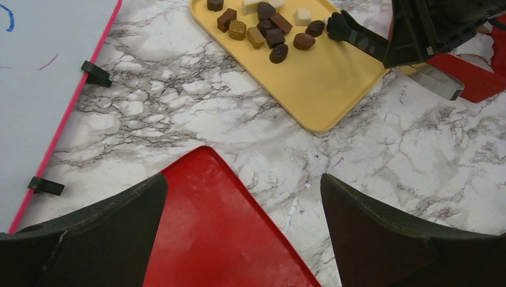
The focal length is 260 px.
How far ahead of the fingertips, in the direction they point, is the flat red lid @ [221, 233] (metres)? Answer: Still 0.043 metres.
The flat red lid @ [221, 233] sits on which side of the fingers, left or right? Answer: I'm going with left.
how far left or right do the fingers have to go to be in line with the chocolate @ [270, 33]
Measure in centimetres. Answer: It's 3.3 centimetres to the right.
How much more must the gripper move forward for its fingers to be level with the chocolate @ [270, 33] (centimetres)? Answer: Still 32.2 centimetres.
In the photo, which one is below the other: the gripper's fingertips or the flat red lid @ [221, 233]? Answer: In the photo, the flat red lid @ [221, 233] is below the gripper's fingertips.
